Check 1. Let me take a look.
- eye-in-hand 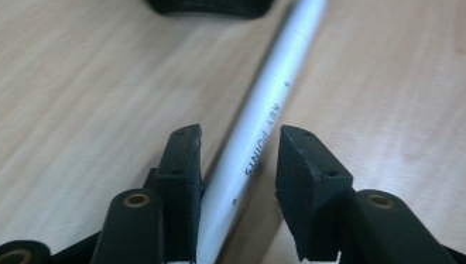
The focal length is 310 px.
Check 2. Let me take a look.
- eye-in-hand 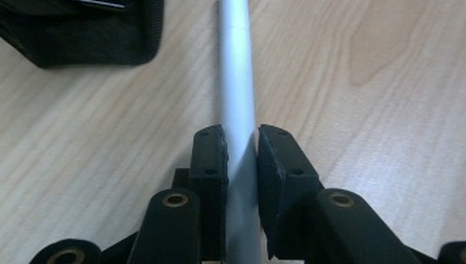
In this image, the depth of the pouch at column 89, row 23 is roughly 100 mm.
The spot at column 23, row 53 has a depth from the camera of 116 mm.
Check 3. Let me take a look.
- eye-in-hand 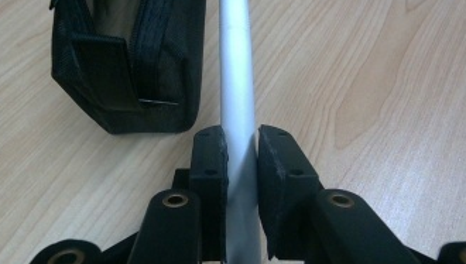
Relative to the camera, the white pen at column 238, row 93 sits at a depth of 111 mm.
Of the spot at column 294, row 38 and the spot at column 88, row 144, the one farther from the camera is the spot at column 294, row 38.
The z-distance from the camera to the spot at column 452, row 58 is 209 mm.
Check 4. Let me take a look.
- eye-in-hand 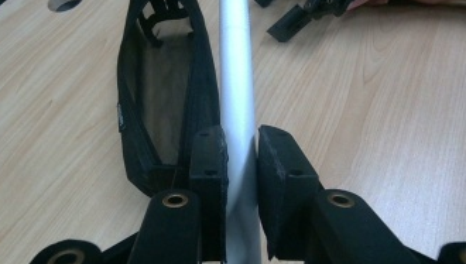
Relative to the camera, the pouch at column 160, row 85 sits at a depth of 313 mm.
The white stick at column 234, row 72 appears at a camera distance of 115 mm.
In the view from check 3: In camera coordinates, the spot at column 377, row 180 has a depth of 168 mm.
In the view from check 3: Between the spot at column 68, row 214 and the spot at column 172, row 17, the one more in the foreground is the spot at column 172, row 17.
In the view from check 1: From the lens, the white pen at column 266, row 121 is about 114 mm away.
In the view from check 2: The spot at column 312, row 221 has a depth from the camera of 70 mm.
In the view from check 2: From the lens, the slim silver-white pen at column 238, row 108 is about 100 mm away.
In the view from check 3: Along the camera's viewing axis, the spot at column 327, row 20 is 225 mm out.
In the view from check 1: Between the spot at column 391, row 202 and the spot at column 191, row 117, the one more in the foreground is the spot at column 391, row 202.
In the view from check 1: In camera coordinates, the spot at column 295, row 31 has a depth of 129 mm.
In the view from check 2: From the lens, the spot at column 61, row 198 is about 105 mm away.
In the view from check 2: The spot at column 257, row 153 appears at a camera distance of 97 mm.
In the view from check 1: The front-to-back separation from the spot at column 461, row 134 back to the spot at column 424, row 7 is 24 mm.
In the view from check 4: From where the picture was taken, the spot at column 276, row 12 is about 365 mm away.
